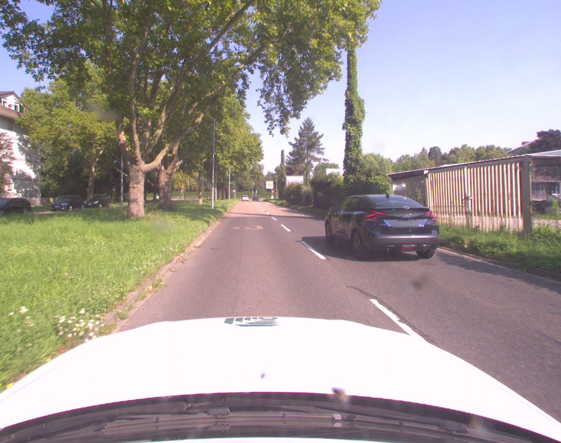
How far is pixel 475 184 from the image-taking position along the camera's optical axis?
10.1m

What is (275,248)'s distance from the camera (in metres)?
9.47

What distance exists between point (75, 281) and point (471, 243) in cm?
882

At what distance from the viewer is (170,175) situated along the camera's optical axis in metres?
21.2

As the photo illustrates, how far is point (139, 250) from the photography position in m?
6.62

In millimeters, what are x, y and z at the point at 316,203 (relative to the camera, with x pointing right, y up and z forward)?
(3058, 1591, 29224)

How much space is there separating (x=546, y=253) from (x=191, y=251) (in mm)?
7693

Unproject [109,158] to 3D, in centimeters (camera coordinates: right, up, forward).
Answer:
(-3067, 1112, 5473)

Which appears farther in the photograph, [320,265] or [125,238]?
[125,238]

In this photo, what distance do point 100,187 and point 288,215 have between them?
172ft

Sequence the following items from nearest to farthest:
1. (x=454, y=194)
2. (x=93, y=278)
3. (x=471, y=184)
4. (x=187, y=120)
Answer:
1. (x=93, y=278)
2. (x=471, y=184)
3. (x=454, y=194)
4. (x=187, y=120)

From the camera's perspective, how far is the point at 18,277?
4309 millimetres

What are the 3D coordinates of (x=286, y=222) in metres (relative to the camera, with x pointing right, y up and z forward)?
(0.25, -0.01, 18.53)

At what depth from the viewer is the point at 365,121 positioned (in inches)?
754

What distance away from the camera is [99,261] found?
5.16 meters

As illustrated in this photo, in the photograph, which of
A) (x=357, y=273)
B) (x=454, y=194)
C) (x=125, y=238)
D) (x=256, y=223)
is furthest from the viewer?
(x=256, y=223)

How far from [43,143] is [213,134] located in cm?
2151

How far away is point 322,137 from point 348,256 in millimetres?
68173

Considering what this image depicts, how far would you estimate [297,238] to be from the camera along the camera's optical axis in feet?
38.6

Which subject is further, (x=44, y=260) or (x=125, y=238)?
(x=125, y=238)

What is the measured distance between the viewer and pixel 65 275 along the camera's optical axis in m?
4.49

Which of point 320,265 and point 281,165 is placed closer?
point 320,265

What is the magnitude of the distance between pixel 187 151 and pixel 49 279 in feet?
72.6
